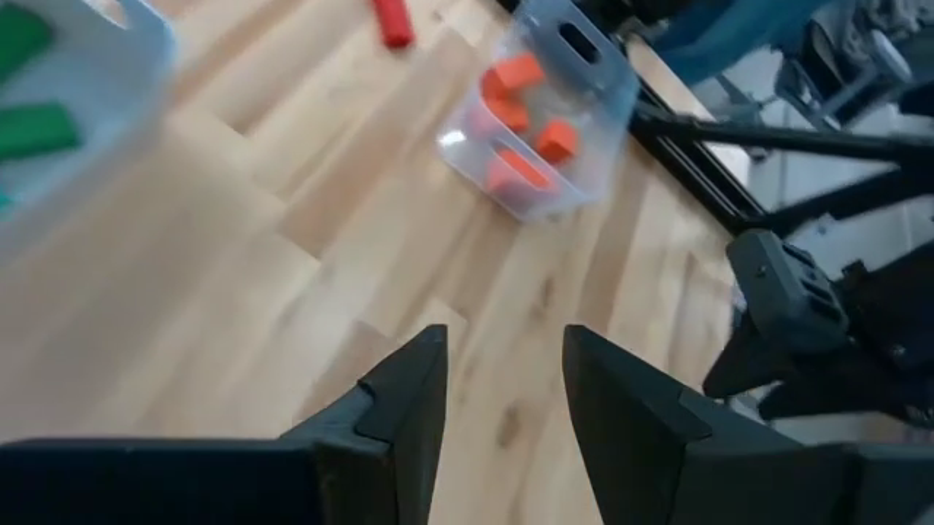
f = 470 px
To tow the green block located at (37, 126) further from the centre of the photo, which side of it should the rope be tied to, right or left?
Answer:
left
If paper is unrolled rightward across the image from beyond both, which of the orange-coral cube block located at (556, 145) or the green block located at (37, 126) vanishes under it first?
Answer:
the green block
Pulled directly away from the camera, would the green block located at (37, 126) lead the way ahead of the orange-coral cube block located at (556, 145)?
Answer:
no
